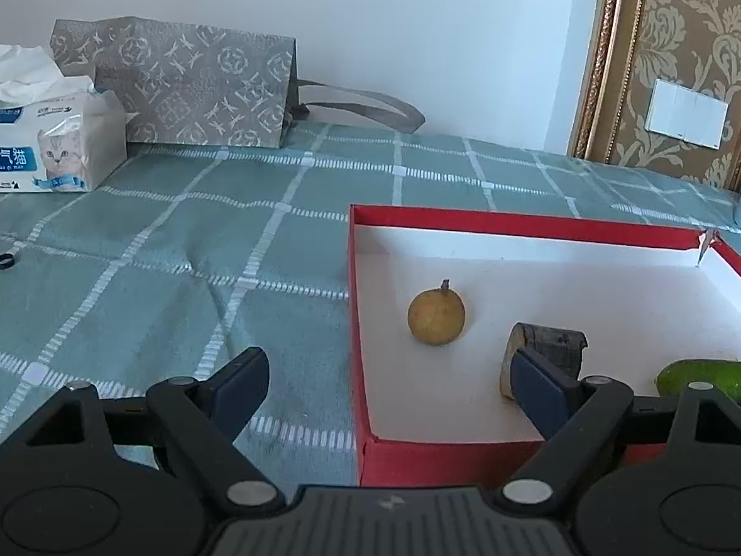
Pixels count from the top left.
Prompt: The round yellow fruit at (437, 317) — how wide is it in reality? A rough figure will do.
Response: 3 cm

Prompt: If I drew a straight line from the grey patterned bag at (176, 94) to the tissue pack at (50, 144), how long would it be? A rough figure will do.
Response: Around 15 cm.

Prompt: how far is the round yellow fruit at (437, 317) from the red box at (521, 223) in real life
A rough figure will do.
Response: About 13 cm apart.

